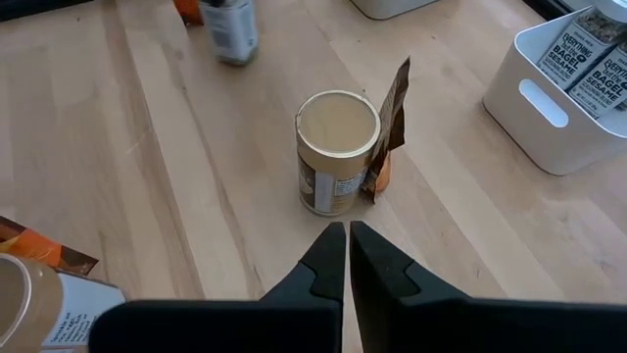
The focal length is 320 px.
Operator: keeping the gripper still, which horizontal direction in the frame should the white-capped jar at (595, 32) go to line up with it?
A) right B) left
Robot: B)
Operator: Find the brown pouch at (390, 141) in the image. Is the white-capped jar to the right or left of it?
A) left B) right
Robot: B)
Operator: Would the fingertips go beyond being level with the brown pouch if the gripper moved 30 cm the way it points?
A) No B) Yes
Robot: B)
Operator: Moving 10 cm along the pointing direction, do the gripper's fingertips overshoot the white-capped jar?
A) No B) Yes
Robot: A)
Operator: Image question: is the white-capped jar up or down from the brown pouch?
A) down B) up
Robot: B)
